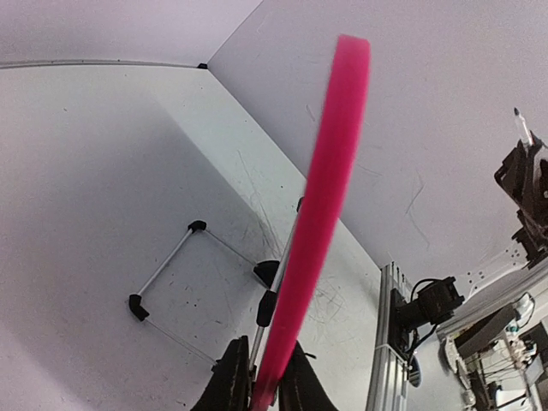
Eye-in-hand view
For the next grasp on the pink strip at (337,141), shift left or shift right?
right
Robot, how far up or down in your own frame do you need to shift to line up with the pink strip at (337,141)?
up by 3.0in
